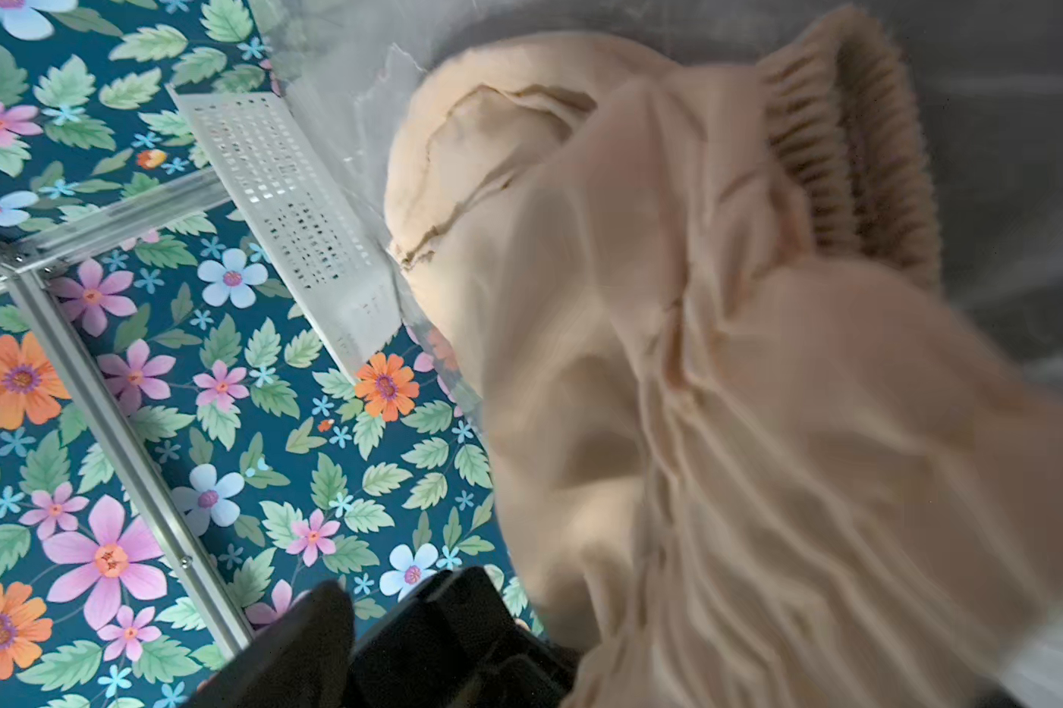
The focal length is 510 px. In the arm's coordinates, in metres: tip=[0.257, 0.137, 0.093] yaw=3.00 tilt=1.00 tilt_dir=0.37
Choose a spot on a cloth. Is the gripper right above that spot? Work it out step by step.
Cloth: pixel (822, 632)
Going straight down, the gripper lands at: (850, 372)
Offset right in the picture ≈ 0.024 m (measured in the arm's xy plane; from this camera angle, the point appears left of the landing spot)
Offset up in the picture ≈ 0.034 m (measured in the arm's xy plane; from this camera angle, the point appears below the landing spot)
Picture right, in the arm's axes = (cos(yaw), sin(yaw)) = (cos(3.00), sin(3.00)) = (-0.990, 0.141)
Picture up, in the arm's axes = (-sin(yaw), cos(yaw)) = (-0.141, -0.990)
Move = offset right * picture right + offset up * picture up = 0.024 * (-0.990, 0.141) + 0.034 * (-0.141, -0.990) = (-0.029, -0.030) m
New position = tip + move = (0.257, 0.137) + (-0.029, -0.030) = (0.228, 0.107) m
Distance to move = sqrt((-0.029)^2 + (-0.030)^2) = 0.042 m
Lined up (within 0.02 m)? 0.042 >= 0.02, so no
